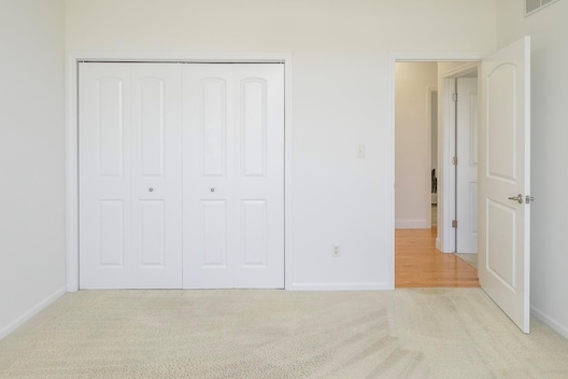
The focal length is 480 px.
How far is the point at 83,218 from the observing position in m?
4.03

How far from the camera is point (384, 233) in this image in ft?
13.3

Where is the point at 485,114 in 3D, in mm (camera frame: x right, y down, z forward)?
(1580, -586, 3751)

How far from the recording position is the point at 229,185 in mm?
4058

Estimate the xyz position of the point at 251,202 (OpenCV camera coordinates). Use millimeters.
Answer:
(-281, 115, 4067)

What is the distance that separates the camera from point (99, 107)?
3990 mm

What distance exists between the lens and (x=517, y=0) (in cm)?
363

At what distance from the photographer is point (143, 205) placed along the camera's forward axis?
13.2 feet

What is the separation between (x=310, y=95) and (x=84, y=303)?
2455mm

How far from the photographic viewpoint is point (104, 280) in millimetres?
4061

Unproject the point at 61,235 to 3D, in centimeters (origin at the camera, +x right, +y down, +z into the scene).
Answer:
(-183, 38, 389)

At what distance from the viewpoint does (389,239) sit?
405 cm

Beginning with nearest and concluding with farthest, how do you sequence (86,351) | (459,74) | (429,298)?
(86,351) < (429,298) < (459,74)

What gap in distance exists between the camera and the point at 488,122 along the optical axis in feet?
12.0

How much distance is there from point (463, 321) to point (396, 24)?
240cm

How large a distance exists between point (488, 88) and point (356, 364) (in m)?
2.36

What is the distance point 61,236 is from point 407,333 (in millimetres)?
2794

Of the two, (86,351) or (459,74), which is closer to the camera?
(86,351)

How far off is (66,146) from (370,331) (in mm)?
2815

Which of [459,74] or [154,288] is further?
[459,74]

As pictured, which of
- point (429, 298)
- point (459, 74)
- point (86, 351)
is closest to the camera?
point (86, 351)

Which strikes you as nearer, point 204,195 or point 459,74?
point 204,195

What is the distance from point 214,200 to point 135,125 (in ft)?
3.02
